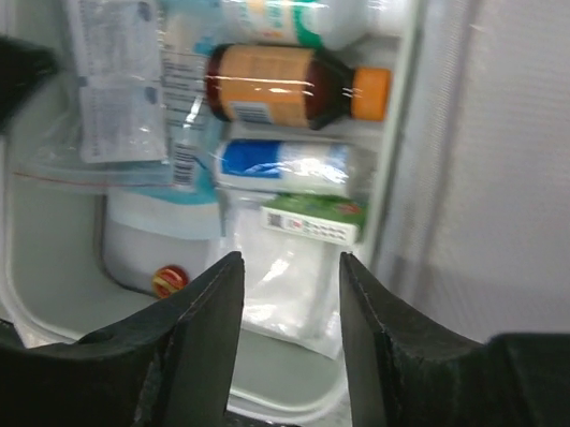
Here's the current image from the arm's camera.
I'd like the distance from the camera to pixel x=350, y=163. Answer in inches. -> About 9.4 in.
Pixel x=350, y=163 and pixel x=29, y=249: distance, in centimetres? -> Approximately 20.8 cm.
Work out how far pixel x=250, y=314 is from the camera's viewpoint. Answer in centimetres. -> The camera is 27.9 cm from pixel x=250, y=314.
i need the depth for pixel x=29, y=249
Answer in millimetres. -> That's 273 mm.
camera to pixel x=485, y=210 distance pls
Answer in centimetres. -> Depth: 22.5 cm.
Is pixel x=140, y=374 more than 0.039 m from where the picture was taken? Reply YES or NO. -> YES
